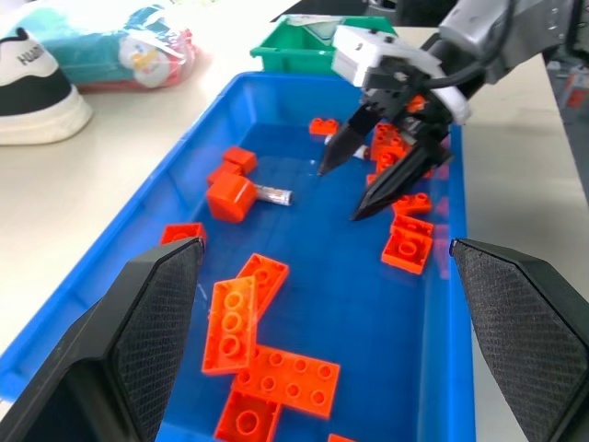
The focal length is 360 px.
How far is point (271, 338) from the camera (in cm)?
23.0
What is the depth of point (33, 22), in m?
0.490
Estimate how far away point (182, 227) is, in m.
0.271
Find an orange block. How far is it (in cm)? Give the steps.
Position in the image: (301, 382)
Edges: (250, 366), (334, 392)
Apparent size = √((334 - 250)² + (392 - 366)²) = 88 px
Real size ≈ 5.0 cm
Distance from the camera = focal length × real size / apparent size = 360 × 5.0 / 88 = 20.5 cm
